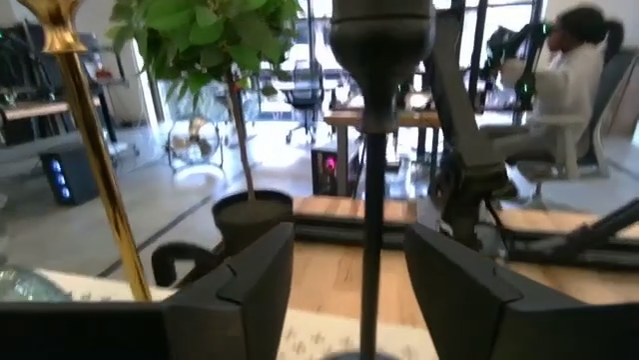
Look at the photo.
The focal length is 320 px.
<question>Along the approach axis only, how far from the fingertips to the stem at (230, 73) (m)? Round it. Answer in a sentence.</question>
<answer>The forward distance from the fingertips along the approach axis to the stem at (230, 73) is 0.30 metres.</answer>
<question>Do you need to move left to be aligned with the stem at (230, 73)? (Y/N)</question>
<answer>Y</answer>
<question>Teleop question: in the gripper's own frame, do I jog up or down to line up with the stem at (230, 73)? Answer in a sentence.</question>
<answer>To aim directly at the stem at (230, 73), the end effector must shift, in its own frame, up.</answer>
